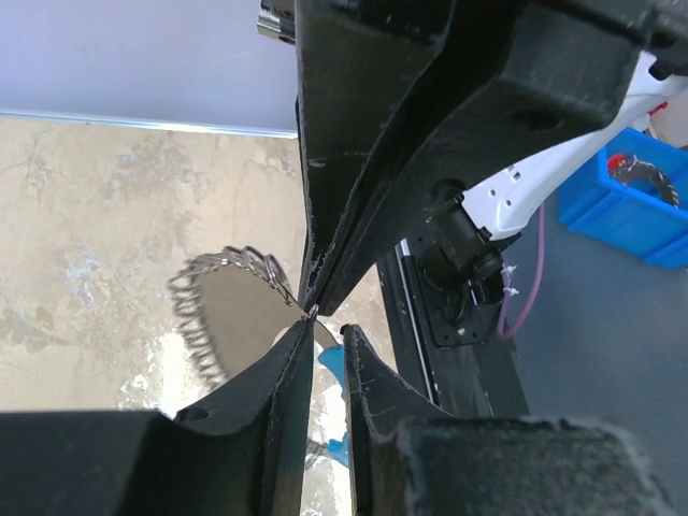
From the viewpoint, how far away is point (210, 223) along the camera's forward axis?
0.524 metres

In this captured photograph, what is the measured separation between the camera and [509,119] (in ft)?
0.236

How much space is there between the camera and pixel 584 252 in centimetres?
65.6

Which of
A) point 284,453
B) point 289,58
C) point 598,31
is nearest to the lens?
point 598,31

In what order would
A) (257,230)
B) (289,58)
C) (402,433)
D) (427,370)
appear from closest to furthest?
1. (402,433)
2. (427,370)
3. (257,230)
4. (289,58)

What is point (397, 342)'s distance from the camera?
0.510 m

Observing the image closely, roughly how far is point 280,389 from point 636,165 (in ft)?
2.536

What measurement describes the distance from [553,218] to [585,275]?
0.343 ft

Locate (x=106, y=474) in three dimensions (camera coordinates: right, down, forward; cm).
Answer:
(-1.8, 1.6, 3.0)

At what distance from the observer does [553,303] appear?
0.590 meters

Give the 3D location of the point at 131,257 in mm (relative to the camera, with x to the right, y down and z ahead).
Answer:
(-251, -5, 476)

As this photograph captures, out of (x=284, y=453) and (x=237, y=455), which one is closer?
(x=237, y=455)

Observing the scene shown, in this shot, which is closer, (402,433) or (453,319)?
(402,433)

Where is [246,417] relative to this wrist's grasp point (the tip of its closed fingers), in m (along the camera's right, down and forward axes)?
(-0.009, 0.002, -0.078)

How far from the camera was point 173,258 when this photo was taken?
488mm

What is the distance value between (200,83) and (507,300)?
1.713 feet

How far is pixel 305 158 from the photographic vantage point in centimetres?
9.9

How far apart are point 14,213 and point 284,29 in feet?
1.613

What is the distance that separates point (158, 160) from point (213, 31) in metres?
0.179

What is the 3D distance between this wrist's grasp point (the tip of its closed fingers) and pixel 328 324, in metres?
0.354

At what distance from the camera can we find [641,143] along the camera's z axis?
2.155ft

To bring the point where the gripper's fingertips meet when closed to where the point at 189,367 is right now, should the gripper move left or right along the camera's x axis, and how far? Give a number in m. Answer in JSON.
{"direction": "left", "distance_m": 0.160}

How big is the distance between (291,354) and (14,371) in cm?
42.3

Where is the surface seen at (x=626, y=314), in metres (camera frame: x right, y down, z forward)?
(0.408, 0.079, 0.614)

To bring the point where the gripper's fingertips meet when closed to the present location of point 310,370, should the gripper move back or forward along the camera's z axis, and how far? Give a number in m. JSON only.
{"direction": "back", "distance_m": 0.021}

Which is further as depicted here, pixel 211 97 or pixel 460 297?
pixel 211 97

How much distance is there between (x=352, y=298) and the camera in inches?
20.59
